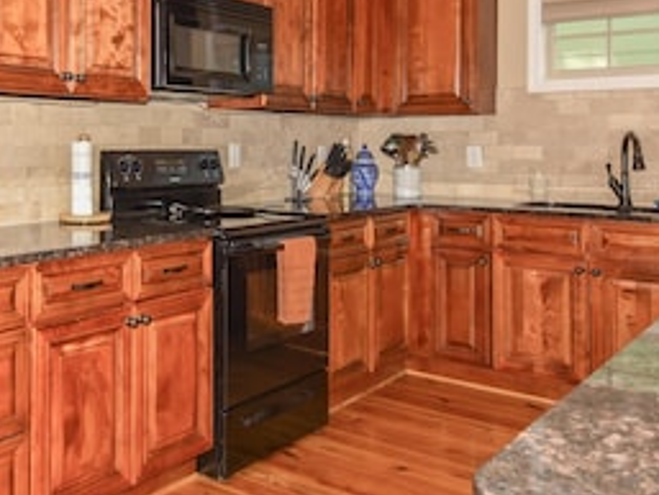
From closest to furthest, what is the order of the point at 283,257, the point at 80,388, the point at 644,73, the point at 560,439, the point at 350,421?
the point at 560,439 → the point at 80,388 → the point at 283,257 → the point at 350,421 → the point at 644,73

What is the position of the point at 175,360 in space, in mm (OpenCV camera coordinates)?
(-521, 379, 2671)

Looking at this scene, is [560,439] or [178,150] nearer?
[560,439]

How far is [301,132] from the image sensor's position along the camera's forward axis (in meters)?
4.46

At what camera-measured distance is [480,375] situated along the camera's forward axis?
423 cm

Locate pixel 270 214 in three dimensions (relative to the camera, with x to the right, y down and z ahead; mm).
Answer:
(-261, -143, 3422)

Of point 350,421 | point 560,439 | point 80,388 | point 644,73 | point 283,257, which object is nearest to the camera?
point 560,439

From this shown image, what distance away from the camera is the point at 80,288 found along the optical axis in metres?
2.27

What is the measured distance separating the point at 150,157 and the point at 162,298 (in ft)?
2.53

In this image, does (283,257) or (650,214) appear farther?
(650,214)

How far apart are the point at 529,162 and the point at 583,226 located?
2.62 feet

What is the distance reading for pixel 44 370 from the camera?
2185 millimetres

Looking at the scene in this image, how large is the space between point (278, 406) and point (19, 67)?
1.61m

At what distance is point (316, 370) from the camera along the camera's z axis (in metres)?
3.39

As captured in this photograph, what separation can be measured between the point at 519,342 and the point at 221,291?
1.76m

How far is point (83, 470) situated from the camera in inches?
93.1

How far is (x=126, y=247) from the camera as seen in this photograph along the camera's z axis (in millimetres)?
2415

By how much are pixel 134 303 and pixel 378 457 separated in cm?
125

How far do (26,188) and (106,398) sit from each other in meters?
0.88

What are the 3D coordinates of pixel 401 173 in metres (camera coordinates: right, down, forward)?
(0.38, -0.44, 4.75)

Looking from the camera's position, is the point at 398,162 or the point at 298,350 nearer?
the point at 298,350

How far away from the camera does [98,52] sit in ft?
8.59

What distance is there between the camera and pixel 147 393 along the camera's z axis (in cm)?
257
